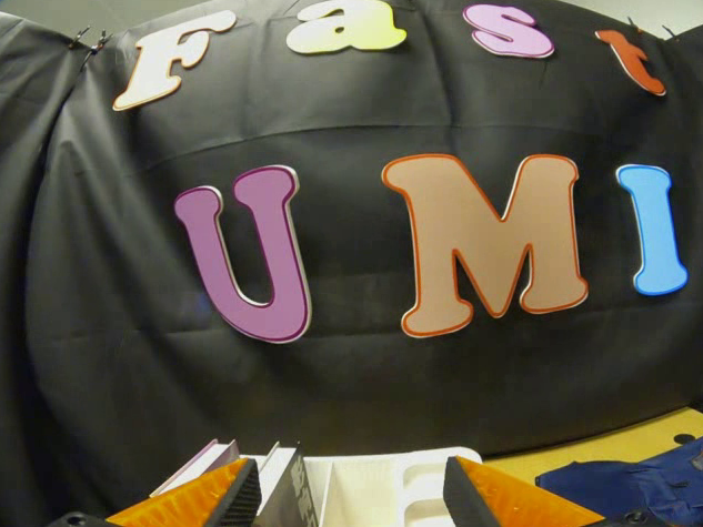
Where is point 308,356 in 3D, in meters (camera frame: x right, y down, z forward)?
(-0.072, 0.173, 0.560)

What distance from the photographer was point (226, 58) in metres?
0.618

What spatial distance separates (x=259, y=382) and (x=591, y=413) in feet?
2.113

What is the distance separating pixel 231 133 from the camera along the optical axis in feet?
1.928

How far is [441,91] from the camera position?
21.98 inches

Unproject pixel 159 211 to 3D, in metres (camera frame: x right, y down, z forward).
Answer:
(-0.355, -0.121, 0.588)

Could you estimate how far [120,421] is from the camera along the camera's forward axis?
0.495 metres

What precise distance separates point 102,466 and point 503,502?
0.734 meters

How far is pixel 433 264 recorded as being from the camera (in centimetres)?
53.1

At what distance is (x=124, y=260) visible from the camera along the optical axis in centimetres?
56.8

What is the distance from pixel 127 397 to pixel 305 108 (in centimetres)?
67.8

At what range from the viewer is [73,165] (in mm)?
560

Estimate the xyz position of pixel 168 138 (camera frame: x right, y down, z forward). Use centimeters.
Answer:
(-36.0, -29.7, 60.4)

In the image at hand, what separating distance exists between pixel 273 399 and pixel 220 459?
248 millimetres

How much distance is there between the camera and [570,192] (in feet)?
1.707

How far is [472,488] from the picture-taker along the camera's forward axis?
0.097 metres

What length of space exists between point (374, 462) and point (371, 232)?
1.226ft

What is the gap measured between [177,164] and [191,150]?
1.61 inches
